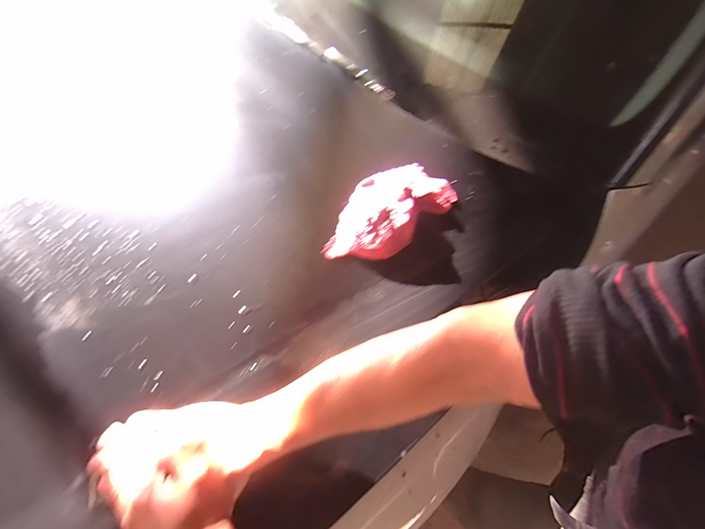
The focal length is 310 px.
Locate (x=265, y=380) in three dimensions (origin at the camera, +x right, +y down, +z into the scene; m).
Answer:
(-0.112, 0.149, 0.400)

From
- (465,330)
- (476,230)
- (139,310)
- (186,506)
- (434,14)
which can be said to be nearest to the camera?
(465,330)

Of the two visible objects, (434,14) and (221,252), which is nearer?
(221,252)

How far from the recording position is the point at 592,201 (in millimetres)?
550

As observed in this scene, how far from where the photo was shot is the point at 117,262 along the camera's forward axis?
428 mm

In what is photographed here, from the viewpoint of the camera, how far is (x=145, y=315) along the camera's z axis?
41.1cm

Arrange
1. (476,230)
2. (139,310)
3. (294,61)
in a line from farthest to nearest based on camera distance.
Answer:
(294,61) → (476,230) → (139,310)

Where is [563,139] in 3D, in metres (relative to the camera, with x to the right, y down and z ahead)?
(0.516, -0.305, 0.759)

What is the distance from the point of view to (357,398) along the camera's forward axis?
0.287 m

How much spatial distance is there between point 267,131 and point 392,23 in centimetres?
34.9

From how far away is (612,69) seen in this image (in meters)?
1.080

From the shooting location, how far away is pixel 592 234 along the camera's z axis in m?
0.547

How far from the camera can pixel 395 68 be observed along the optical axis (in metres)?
0.620

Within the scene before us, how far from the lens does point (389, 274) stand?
0.458 m

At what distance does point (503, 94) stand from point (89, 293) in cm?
72.4

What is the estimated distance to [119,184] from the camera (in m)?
0.459

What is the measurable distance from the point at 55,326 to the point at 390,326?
1.445 ft

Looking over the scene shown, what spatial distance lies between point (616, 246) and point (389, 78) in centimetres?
53.3

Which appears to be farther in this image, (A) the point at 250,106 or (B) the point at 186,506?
(A) the point at 250,106

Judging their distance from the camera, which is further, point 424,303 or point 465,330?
point 424,303

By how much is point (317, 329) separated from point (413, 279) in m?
0.158

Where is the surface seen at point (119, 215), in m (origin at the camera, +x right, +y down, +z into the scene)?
(-0.334, -0.070, 0.443)

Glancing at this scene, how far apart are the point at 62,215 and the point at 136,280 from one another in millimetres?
149
